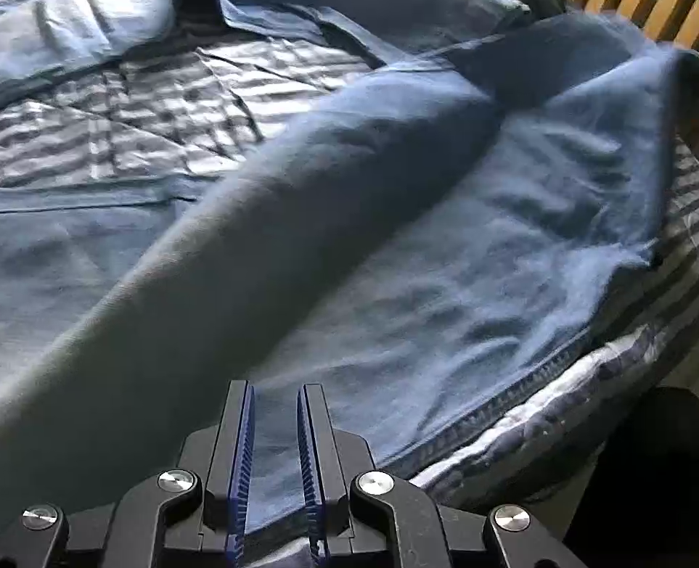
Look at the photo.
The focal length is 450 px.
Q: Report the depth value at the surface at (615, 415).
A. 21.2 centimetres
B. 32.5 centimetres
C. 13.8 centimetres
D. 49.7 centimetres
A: A
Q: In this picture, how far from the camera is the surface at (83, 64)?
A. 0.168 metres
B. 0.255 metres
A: B
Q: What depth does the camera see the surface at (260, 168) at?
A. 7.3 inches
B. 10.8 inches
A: A
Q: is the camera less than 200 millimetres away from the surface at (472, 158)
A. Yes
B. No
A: B
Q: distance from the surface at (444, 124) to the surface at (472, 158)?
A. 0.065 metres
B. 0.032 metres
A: B
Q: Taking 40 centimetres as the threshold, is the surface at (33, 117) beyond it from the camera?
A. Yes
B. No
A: B
